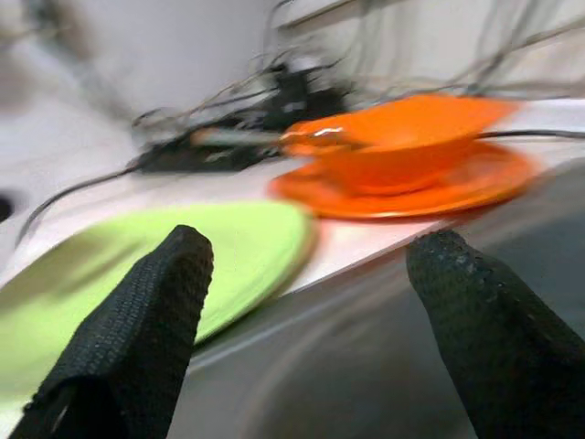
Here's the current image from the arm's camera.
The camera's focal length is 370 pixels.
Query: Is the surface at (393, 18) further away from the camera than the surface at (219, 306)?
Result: yes
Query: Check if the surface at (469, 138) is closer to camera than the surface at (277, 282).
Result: no
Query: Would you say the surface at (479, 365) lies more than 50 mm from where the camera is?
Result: yes
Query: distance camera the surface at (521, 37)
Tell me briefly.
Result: Around 379 mm.
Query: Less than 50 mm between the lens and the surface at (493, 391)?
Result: no
